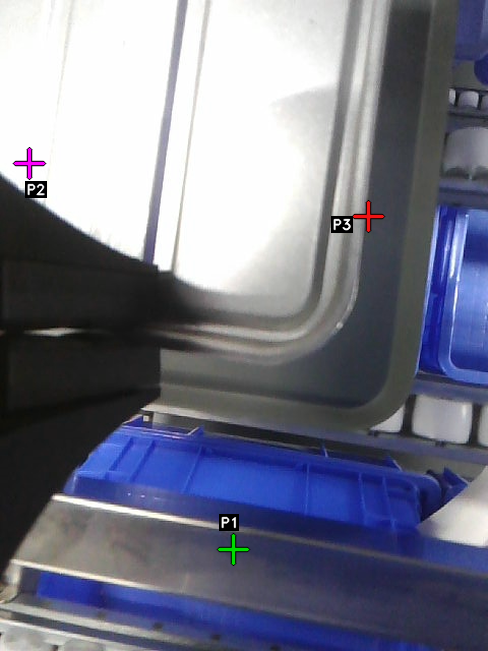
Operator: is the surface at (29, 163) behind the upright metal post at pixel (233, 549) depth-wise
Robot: no
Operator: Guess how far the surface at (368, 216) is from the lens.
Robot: 0.254 m
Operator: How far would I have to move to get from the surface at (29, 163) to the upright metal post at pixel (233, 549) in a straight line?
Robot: 0.181 m
